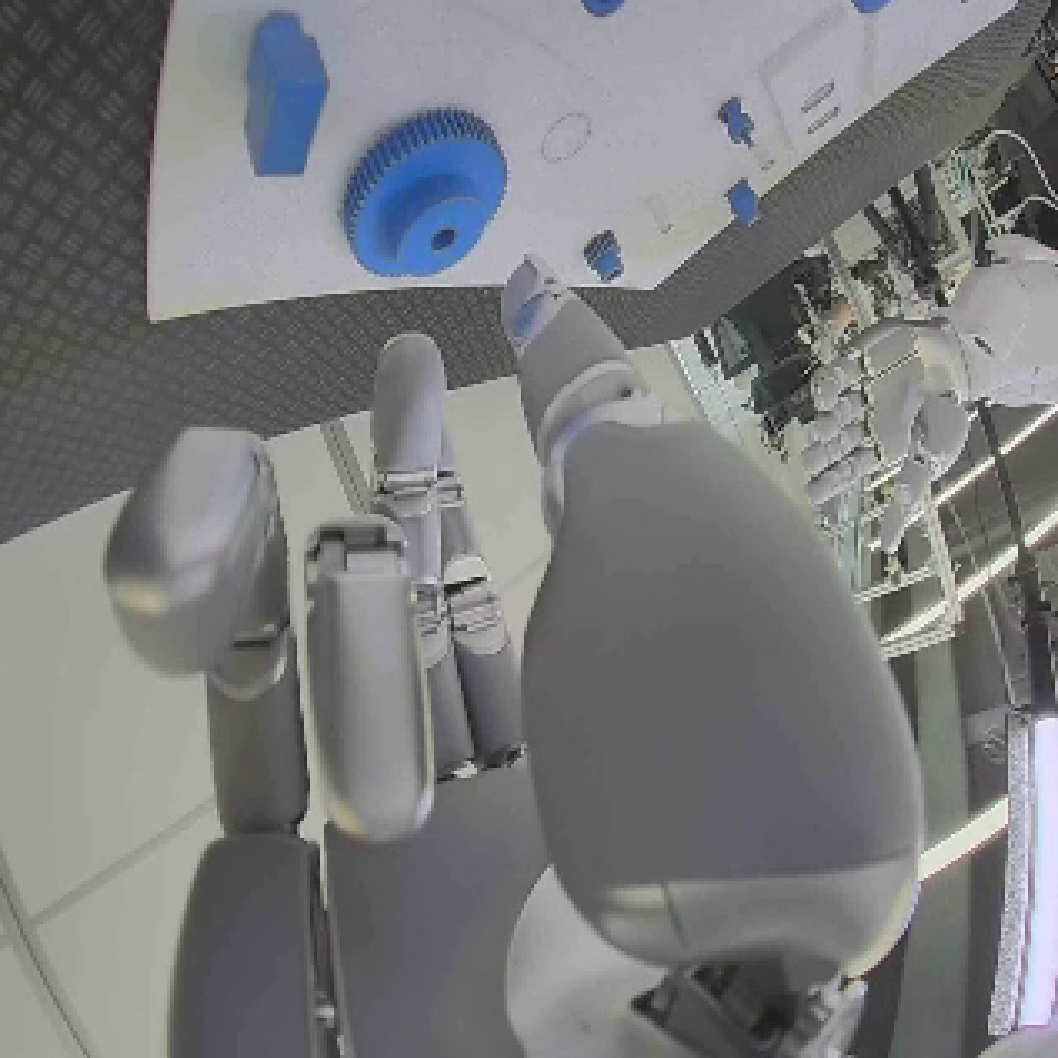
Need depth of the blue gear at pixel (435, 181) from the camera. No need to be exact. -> 13 centimeters
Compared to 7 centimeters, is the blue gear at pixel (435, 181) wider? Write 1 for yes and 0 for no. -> 0
